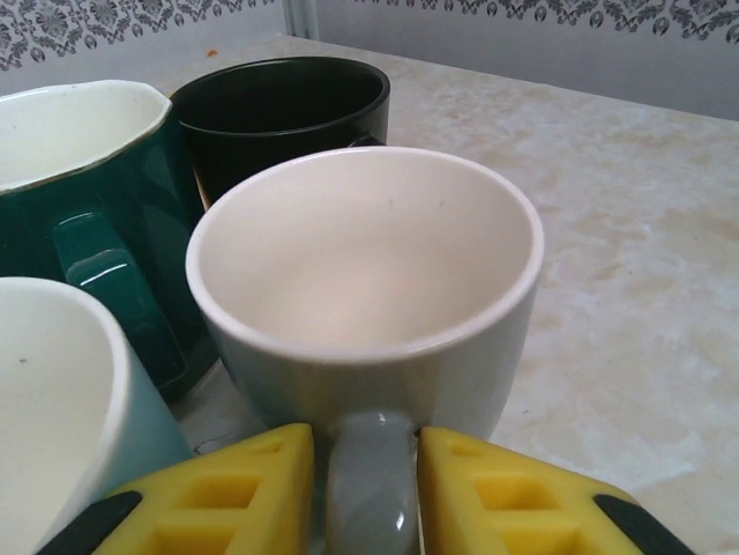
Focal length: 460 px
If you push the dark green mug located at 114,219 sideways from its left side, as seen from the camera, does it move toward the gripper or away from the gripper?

toward the gripper

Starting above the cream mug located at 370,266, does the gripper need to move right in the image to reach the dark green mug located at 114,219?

no

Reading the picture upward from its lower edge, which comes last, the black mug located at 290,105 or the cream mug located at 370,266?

the black mug

